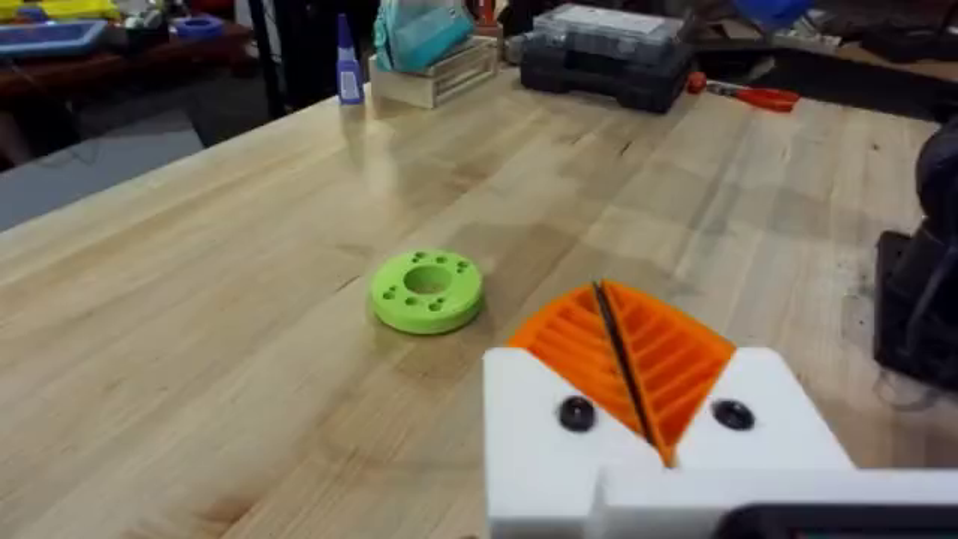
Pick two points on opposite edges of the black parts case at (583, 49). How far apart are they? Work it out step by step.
True size ≈ 24.3 cm
Opposite edges: (525, 38), (687, 69)
Apparent size = √((687 - 525)² + (69 - 38)²) = 165 px
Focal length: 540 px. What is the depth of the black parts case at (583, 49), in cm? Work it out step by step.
Depth = focal length × true size / apparent size = 540 × 24.3 / 165 = 79.5 cm
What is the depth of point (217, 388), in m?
0.364
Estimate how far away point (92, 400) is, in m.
0.354
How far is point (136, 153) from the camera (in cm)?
136.1
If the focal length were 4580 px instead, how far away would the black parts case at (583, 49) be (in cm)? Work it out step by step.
Depth = focal length × true size / apparent size = 4580 × 24.3 / 165 = 674.5 cm
